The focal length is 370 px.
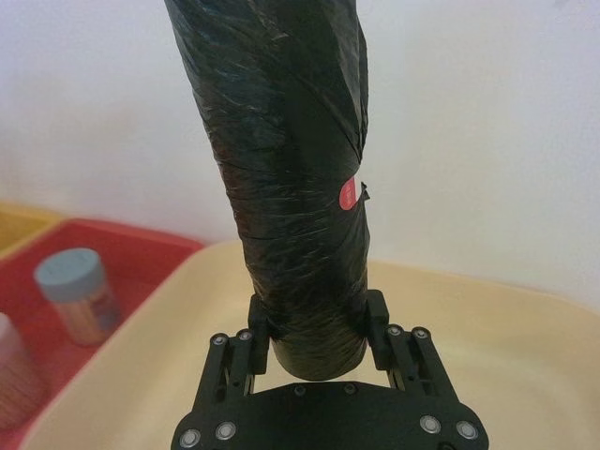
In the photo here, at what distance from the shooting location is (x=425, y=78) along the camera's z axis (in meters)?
0.251

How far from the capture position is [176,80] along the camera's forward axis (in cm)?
30.6

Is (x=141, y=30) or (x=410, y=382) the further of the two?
(x=141, y=30)

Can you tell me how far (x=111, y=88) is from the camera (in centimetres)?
32.8

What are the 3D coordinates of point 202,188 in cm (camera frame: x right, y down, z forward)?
(-9.3, -3.4, 35.5)

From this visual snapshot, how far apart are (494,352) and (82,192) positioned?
0.447m

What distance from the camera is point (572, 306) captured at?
28.7cm

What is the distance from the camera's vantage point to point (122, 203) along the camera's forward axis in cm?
39.7

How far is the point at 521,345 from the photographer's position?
1.045ft

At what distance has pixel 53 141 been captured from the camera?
38.0 cm

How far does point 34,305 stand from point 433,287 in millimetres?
393

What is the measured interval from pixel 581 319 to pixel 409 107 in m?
0.213

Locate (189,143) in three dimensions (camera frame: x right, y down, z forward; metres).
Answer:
(-0.100, -0.073, 0.333)

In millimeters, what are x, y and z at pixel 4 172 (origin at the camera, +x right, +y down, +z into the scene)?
(-346, -60, 428)

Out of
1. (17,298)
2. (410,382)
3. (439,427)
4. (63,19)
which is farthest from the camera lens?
(17,298)

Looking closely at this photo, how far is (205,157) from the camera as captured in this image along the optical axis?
0.336 metres

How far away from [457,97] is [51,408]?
1.060 ft

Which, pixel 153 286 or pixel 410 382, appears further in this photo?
pixel 153 286

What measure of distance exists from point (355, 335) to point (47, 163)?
0.402m

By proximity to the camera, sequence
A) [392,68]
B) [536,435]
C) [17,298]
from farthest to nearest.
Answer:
[17,298], [536,435], [392,68]

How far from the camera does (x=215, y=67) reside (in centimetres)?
8.8

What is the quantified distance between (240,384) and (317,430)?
0.039 meters

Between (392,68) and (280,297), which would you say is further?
(392,68)
